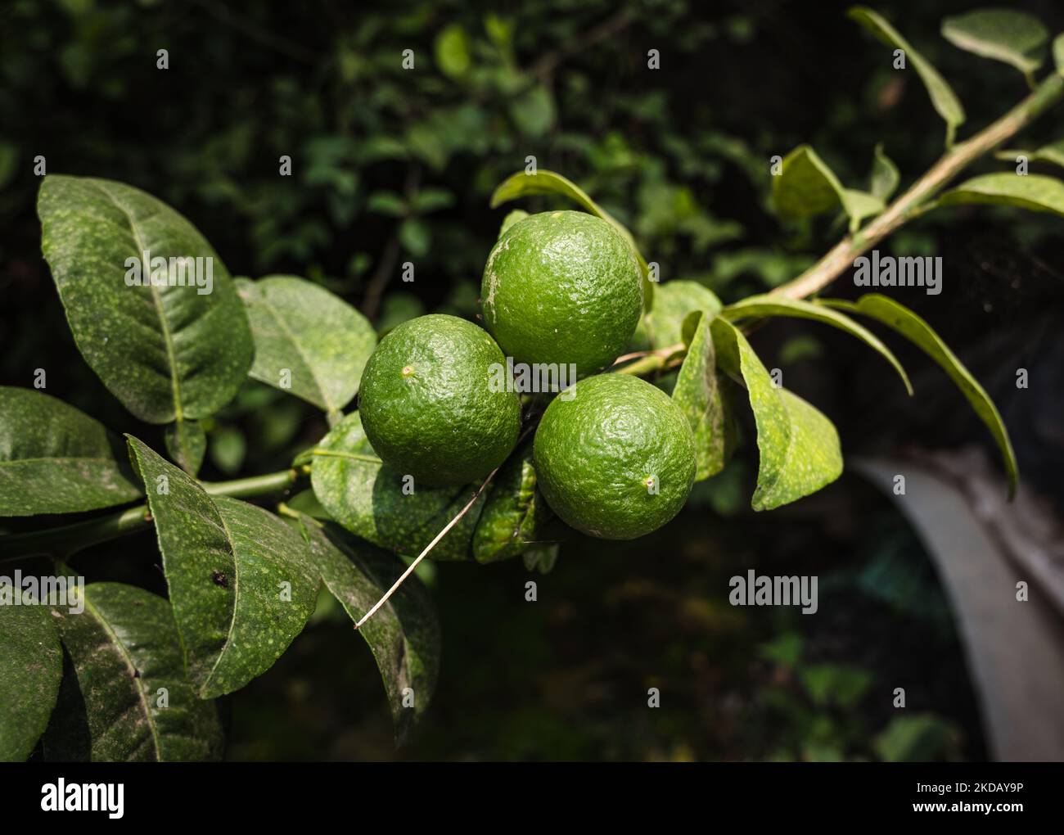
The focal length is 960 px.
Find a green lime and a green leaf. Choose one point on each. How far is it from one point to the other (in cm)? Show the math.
Green lime: at (439, 401), depth ≈ 27.6 cm
Green leaf: at (227, 576), depth ≈ 27.2 cm
Difference in the image plane ≈ 7.8 cm
Depth difference = 27.6 - 27.2 = 0.4 cm
Distance = √(difference in the image plane² + depth difference²) = √(7.8² + 0.4²) = 7.8 cm
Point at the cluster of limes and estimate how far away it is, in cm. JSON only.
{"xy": [538, 323], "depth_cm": 29.2}
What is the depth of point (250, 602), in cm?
27.1
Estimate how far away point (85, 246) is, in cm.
33.6
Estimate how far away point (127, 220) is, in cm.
36.0
